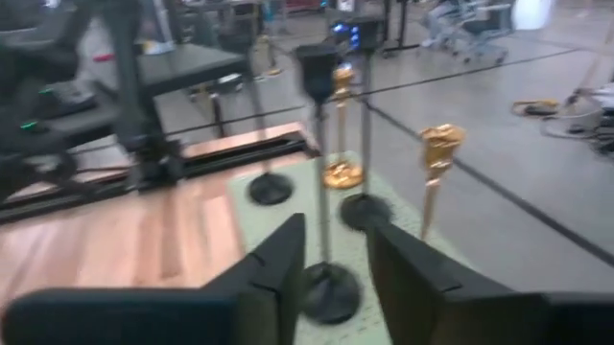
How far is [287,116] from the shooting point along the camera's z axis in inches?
116.85

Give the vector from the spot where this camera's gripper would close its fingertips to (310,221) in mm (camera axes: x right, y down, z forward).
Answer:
(-7, 42, 290)

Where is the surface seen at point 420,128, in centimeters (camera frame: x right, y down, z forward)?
(95.1, -38.0, 261.4)

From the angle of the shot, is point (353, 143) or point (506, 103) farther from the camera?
point (506, 103)

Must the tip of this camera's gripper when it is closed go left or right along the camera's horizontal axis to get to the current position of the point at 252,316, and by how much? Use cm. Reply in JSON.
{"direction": "left", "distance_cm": 1.8}

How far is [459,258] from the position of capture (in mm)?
337

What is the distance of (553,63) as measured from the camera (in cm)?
369.2

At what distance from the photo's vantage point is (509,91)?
3164mm

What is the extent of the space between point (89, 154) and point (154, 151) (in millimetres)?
348

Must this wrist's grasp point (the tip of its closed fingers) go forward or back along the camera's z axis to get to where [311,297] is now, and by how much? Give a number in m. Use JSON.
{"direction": "forward", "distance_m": 0.185}

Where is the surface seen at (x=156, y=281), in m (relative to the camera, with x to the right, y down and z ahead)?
(-0.243, 0.173, 0.502)

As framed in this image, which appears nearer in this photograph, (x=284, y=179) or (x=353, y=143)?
(x=284, y=179)

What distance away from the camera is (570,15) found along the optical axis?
5.23 meters

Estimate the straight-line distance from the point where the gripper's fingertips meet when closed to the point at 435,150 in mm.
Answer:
159

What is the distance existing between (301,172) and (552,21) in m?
6.49

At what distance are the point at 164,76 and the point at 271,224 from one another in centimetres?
80.9

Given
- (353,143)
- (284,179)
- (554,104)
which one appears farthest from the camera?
(554,104)

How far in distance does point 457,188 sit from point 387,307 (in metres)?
2.07

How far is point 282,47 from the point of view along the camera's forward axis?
472.0 cm

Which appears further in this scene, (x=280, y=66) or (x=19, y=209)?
(x=280, y=66)

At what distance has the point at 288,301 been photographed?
7.3cm

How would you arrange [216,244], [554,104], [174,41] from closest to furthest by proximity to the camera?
[216,244] → [174,41] → [554,104]

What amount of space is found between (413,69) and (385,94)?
0.89 metres

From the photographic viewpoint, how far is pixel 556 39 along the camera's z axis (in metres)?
4.28

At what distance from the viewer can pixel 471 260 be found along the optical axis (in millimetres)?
1494

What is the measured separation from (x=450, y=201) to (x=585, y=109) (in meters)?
1.92

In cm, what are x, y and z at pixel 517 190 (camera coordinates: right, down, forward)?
(128.2, 9.8, 188.8)
